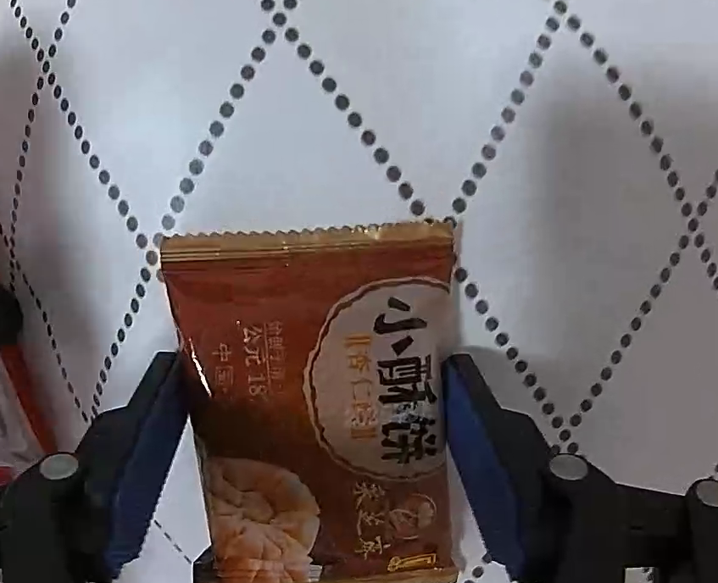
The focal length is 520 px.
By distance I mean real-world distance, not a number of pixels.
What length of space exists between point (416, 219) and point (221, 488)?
0.235ft

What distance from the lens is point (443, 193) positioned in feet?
0.330

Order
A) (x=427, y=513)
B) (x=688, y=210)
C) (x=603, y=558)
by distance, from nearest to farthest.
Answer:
(x=603, y=558)
(x=688, y=210)
(x=427, y=513)

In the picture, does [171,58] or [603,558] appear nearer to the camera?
[603,558]

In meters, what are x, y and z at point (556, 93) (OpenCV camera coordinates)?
(0.039, -0.037, 0.092)

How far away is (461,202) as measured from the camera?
3.95 inches

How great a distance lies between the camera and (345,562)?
0.362ft

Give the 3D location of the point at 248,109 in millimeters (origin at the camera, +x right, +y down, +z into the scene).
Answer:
(-23, -39, 105)

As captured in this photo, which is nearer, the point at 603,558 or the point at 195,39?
the point at 603,558

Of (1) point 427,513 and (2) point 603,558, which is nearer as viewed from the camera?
(2) point 603,558

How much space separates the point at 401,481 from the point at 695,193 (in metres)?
0.086

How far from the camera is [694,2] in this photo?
0.079m

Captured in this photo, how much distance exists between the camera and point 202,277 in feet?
0.333

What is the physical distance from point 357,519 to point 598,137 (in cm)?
9.4

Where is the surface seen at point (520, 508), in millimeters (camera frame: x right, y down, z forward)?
(24, 33, 71)

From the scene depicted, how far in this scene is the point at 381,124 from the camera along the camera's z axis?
0.100 metres

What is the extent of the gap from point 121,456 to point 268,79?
3.13 inches

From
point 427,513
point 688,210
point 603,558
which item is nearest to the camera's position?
point 603,558

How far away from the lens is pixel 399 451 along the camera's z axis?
0.109m

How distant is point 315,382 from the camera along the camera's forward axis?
0.106 m

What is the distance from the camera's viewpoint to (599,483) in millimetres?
73

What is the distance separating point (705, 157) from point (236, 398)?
109 mm
